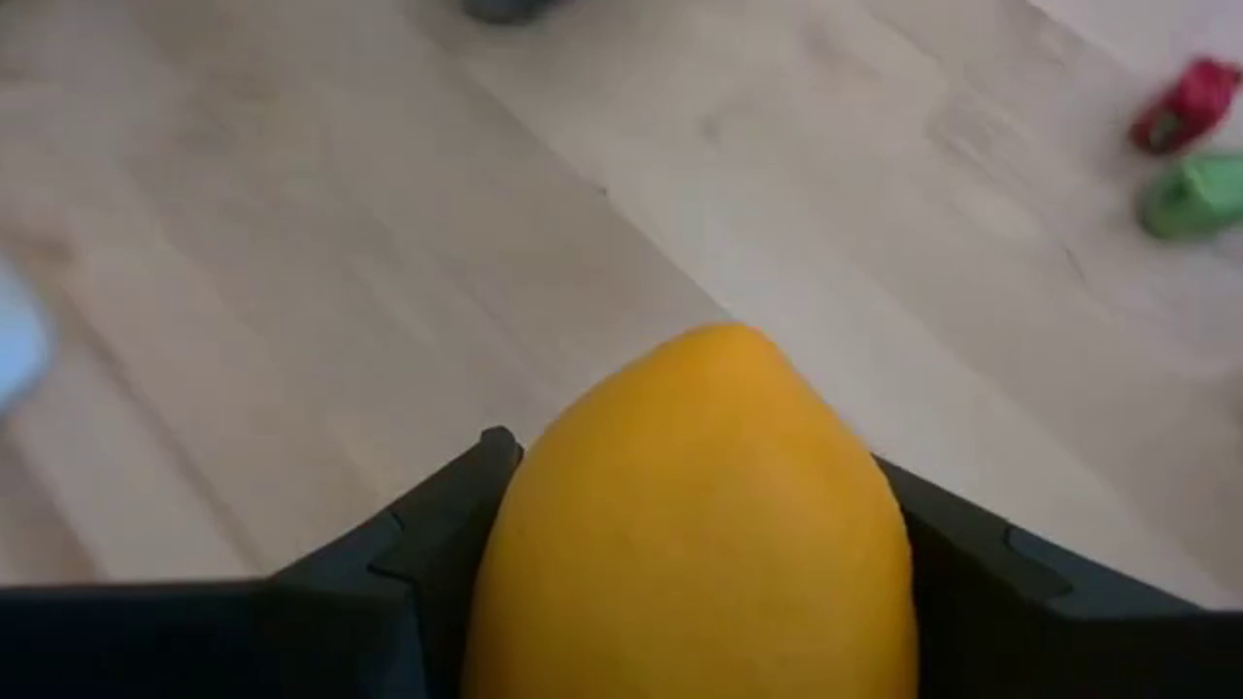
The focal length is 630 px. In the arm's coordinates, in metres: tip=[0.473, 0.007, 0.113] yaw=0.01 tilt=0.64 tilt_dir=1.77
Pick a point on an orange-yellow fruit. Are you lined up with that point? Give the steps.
Orange-yellow fruit: at (700, 525)
Spot straight below the gripper: (686, 460)
Error right in the image ≈ 0.004 m
Error up in the image ≈ -0.010 m
Image right, in the arm's axes = (cos(yaw), sin(yaw)) = (cos(0.01), sin(0.01)) = (1.000, 0.010)
Image up, in the arm's axes = (-sin(yaw), cos(yaw)) = (-0.010, 1.000)
Move = error right × image right + error up × image up = 0.004 × (1.000, 0.010) + (-0.010) × (-0.010, 1.000) = (0.004, -0.010) m
New position = tip + move = (0.473, 0.007) + (0.004, -0.010) = (0.477, -0.003) m
Distance to move = √(0.004² + (-0.010)²) = 0.011 m
Lined up (within 0.02 m)? 0.011 < 0.02, so yes
